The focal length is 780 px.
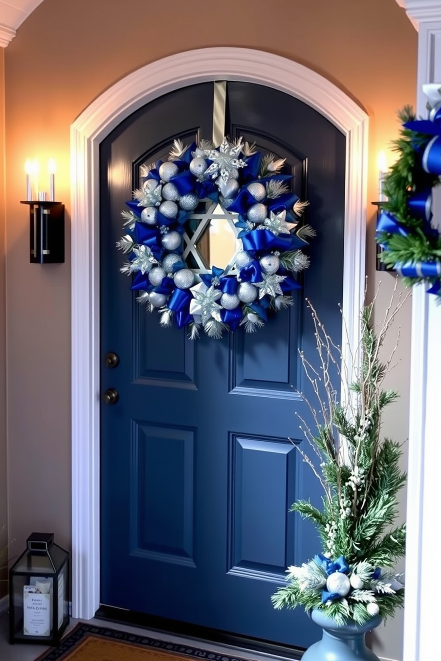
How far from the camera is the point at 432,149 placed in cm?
144

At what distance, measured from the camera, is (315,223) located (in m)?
2.73

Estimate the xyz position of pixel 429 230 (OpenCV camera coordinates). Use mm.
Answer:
(403, -192, 1506)

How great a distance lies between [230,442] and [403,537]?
825 mm

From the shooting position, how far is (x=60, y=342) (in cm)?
312

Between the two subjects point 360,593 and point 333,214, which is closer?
point 360,593

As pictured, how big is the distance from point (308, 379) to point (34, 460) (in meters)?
1.20

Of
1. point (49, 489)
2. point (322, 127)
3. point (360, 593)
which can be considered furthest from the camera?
point (49, 489)

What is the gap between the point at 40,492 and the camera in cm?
322

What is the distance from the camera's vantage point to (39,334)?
3151 millimetres

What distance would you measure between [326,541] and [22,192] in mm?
1795

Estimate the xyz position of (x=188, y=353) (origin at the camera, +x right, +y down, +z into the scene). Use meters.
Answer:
(-0.12, 0.09, 2.96)

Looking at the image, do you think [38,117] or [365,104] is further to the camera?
[38,117]

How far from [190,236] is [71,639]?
160 cm

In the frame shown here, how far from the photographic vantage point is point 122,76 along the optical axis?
114 inches

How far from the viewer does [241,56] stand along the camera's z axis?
2692 mm

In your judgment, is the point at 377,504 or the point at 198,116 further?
the point at 198,116

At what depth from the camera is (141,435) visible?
3.09m

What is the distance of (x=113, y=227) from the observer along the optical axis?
304 cm

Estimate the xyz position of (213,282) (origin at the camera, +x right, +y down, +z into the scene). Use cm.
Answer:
(-2, -17, 272)

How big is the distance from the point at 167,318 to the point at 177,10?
3.64ft

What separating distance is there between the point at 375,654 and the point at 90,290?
64.1 inches

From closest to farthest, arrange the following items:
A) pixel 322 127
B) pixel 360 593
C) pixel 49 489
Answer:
pixel 360 593, pixel 322 127, pixel 49 489
